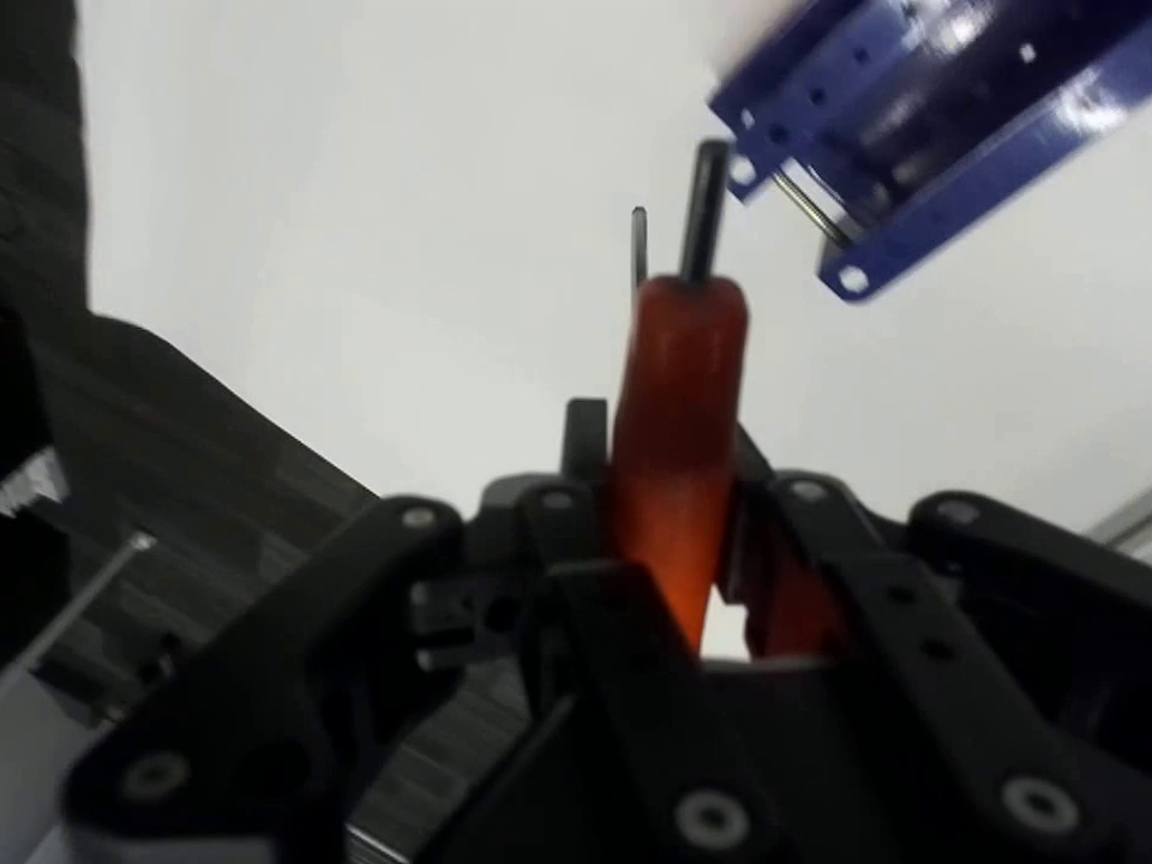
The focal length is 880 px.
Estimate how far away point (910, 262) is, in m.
0.40
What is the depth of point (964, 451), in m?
0.49
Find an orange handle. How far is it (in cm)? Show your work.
Position in the image: (677, 406)
Opposite edges: (612, 454), (733, 465)
Size in the image = √((733 - 612)² + (465 - 454)²) = 121 px
Real size ≈ 1.9 cm
Distance = focal length · real size / size in the image = 880 · 1.9 / 121 = 13.8 cm
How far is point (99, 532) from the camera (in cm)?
275.7
